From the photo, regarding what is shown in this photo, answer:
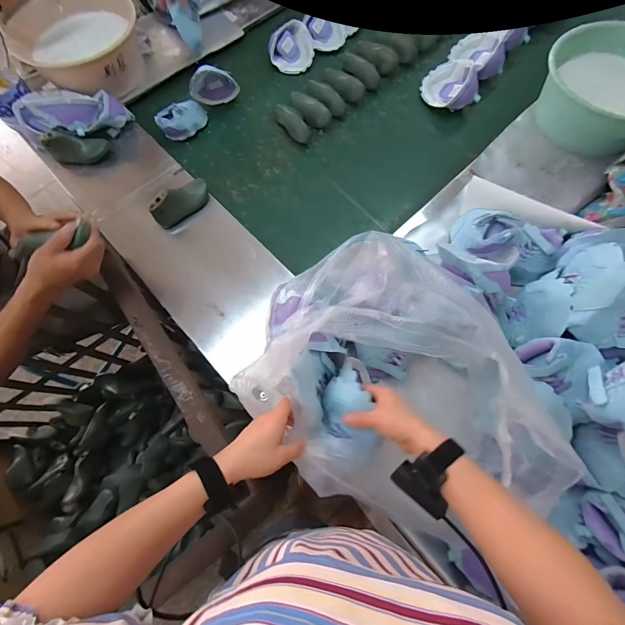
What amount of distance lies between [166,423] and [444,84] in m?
1.31

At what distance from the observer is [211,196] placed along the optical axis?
0.75m

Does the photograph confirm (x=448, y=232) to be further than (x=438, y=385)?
Yes

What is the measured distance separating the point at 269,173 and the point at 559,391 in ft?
2.45

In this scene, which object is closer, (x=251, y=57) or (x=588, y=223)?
(x=588, y=223)

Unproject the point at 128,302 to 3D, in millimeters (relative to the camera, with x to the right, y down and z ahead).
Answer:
(-347, -19, 596)

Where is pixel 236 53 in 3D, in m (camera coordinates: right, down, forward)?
(-0.230, -0.782, 0.957)

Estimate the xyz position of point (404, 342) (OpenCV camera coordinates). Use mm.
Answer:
(106, 34, 362)

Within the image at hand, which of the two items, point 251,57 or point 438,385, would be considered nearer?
point 438,385

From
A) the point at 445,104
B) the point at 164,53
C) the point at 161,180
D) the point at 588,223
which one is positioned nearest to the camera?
the point at 588,223

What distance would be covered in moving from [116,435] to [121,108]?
0.92 meters

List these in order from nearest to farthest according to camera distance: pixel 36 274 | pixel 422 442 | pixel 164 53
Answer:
pixel 422 442 → pixel 36 274 → pixel 164 53

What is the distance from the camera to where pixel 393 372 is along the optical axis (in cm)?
55.2

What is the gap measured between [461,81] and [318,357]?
0.86 meters

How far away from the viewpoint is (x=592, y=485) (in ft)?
1.54

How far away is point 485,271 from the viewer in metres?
0.48

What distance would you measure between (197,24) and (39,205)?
1.56 m

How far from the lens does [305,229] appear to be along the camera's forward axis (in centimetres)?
76.5

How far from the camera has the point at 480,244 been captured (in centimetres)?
60.8

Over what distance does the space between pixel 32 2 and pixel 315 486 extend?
1246 mm

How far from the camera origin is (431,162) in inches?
30.82

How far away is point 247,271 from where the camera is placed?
0.70 meters

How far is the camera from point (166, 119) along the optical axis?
793mm
